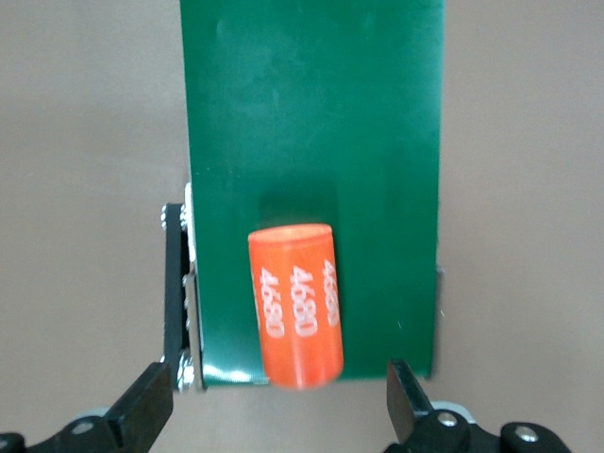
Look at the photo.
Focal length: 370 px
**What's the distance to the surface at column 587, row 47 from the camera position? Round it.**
I'd estimate 28 centimeters.

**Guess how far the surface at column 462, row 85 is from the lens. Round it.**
28 centimeters.

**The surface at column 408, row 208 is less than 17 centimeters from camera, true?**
Nope

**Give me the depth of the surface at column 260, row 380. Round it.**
24 centimeters or so.

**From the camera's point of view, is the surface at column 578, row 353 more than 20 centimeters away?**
Yep

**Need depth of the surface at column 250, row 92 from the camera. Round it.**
It's about 21 centimeters away.

